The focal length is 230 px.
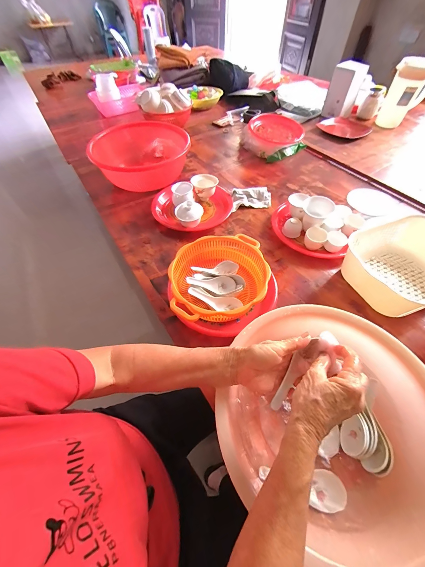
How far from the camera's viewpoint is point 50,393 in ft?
0.793

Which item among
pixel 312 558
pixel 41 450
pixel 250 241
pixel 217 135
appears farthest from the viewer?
pixel 217 135

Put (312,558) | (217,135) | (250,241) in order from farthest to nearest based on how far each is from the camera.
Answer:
(217,135) → (250,241) → (312,558)

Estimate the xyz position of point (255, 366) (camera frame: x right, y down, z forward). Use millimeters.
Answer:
(60, 117, 321)

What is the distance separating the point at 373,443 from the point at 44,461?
1.389ft

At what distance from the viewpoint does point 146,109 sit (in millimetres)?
1047

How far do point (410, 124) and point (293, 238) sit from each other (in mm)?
1105

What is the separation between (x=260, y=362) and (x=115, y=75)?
193.4 cm

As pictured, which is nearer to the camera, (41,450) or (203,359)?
(41,450)

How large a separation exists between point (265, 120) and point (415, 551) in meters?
1.251

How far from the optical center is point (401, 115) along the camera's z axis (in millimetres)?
1066

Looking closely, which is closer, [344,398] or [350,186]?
[344,398]

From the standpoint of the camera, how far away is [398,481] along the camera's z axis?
32.0cm

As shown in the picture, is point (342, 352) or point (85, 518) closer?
point (85, 518)

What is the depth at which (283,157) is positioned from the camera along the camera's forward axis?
96.6 centimetres

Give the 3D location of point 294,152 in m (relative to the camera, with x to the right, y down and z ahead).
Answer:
(0.353, -0.562, 0.975)

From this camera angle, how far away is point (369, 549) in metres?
0.264

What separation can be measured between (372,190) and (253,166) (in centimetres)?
45.1

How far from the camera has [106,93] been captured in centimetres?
127.4

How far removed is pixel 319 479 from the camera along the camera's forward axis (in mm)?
345

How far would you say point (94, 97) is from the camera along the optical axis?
129.0 centimetres

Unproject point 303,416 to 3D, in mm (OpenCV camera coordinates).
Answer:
(100, 146, 251)

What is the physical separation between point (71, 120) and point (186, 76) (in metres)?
0.714
